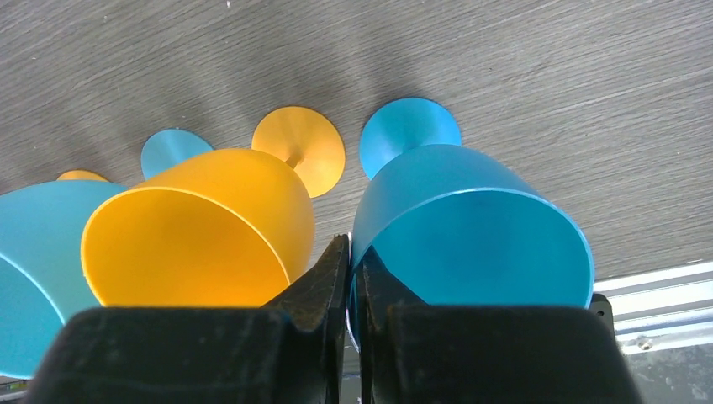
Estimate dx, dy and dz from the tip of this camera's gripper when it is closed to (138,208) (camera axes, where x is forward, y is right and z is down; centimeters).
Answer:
(0.2, -9.0, -1.5)

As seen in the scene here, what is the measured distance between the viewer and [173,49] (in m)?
0.262

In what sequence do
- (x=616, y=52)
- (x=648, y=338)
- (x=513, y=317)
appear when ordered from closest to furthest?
(x=513, y=317)
(x=616, y=52)
(x=648, y=338)

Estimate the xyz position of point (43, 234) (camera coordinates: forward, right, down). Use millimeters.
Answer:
(156, -136, 13)

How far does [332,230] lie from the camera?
1.035 feet

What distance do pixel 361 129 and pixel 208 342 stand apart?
0.823 feet

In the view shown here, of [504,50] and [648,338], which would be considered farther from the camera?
[648,338]

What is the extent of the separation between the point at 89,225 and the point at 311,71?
0.176 meters

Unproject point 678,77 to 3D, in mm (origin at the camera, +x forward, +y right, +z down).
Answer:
(235, 208, -82)

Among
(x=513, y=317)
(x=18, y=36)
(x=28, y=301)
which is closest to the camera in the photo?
(x=513, y=317)

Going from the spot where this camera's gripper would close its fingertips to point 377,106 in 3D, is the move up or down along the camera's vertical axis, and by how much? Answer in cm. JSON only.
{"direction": "up", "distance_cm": 8.7}

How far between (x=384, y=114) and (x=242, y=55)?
110mm

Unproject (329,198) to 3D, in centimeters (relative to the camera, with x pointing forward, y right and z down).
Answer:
(30.3, -2.4, -0.4)

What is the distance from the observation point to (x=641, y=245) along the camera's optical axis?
11.41 inches

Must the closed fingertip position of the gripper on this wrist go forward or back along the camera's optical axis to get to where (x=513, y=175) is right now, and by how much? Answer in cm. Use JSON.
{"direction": "back", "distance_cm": 3.0}

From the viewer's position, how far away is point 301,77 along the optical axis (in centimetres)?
26.1

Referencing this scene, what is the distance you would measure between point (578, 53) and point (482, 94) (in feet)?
0.209

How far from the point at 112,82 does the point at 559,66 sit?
32.6 centimetres

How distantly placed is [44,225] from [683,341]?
474mm

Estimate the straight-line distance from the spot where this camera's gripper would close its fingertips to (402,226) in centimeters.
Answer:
3.3

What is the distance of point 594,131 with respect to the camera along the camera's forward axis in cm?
25.6

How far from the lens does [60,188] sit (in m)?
0.186

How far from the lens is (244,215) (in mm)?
124

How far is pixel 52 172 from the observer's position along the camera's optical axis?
1.056ft

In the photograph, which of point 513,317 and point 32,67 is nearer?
point 513,317

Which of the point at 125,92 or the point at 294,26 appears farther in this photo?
the point at 125,92

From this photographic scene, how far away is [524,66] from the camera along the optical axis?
0.242 m
